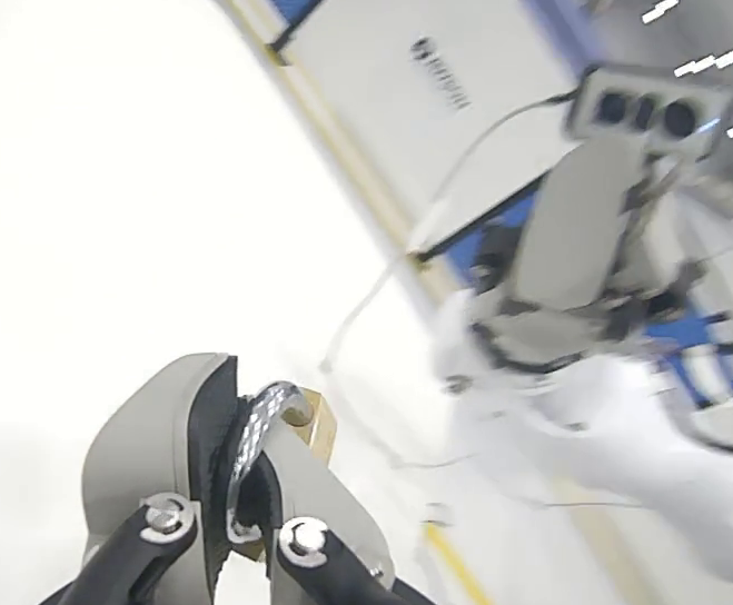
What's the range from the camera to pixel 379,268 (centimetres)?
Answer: I'd say 73.4 centimetres.
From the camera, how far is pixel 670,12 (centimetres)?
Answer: Its depth is about 437.4 centimetres.
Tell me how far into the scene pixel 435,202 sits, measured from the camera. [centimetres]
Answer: It's about 317.5 centimetres away.
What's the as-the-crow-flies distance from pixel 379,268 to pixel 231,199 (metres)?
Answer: About 0.289 metres apart.
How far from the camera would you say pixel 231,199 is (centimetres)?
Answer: Looks like 48.3 centimetres.
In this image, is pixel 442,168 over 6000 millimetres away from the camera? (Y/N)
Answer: N
